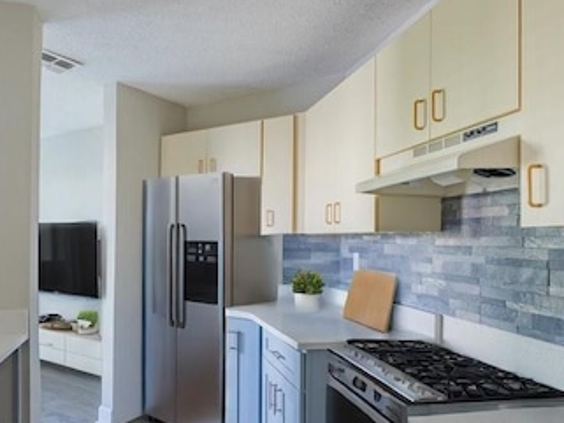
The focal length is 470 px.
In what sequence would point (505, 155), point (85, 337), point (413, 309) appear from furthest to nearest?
1. point (85, 337)
2. point (413, 309)
3. point (505, 155)

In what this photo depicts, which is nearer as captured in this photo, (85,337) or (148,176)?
(148,176)

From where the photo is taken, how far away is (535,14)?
131 centimetres

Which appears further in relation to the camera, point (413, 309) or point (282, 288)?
point (282, 288)

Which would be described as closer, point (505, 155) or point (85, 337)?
point (505, 155)

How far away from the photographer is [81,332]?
4.33 m

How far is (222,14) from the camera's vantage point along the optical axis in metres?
2.34

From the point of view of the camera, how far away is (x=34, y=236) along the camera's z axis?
7.01 feet

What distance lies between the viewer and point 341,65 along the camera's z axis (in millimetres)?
3110

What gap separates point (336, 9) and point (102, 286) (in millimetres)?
3004

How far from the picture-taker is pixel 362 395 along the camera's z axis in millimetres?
1591

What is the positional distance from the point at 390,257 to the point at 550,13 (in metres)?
1.53

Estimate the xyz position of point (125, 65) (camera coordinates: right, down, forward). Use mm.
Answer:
(-999, -902, 2932)

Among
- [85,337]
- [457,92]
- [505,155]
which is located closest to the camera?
[505,155]

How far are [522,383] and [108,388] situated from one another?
2.62m

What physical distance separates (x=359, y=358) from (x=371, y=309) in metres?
0.75

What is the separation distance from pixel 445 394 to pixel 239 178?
6.78ft

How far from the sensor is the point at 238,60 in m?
2.92

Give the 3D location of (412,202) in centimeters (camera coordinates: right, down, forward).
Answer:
(57, -3, 222)

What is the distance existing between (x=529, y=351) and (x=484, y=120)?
0.81m

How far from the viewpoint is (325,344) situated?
1992 mm

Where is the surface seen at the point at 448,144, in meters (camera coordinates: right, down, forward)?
(0.53, -0.21, 1.63)

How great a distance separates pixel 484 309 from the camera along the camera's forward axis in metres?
1.93
